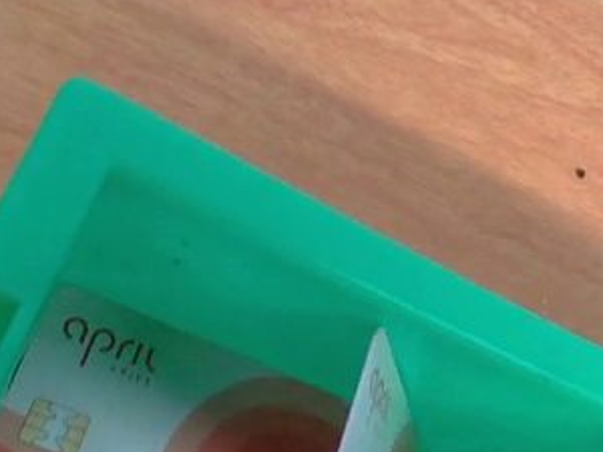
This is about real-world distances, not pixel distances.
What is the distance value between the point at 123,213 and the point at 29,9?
98mm

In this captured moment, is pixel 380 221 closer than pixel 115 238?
No

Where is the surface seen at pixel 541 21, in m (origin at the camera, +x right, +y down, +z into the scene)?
(0.081, -0.068, 0.267)

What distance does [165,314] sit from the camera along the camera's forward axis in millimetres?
157

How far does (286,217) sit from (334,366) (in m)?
0.050

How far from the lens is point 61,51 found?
195 mm

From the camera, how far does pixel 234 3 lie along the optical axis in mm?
219

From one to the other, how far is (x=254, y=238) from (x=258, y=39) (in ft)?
0.384

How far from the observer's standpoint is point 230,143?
205 mm

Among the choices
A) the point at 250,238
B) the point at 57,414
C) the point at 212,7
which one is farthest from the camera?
the point at 212,7

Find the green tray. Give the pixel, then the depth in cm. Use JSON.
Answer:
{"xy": [547, 424], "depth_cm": 14.2}

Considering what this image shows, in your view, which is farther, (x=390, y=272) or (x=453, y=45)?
(x=453, y=45)

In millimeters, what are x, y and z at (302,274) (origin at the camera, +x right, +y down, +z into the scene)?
(0, 7, 120)

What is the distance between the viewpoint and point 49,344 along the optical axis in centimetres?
15.2

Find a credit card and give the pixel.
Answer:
(376, 424)

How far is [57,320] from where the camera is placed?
15.4cm

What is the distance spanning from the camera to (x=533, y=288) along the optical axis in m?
0.232

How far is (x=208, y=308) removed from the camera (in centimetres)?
14.7

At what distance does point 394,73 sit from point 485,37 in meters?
0.040
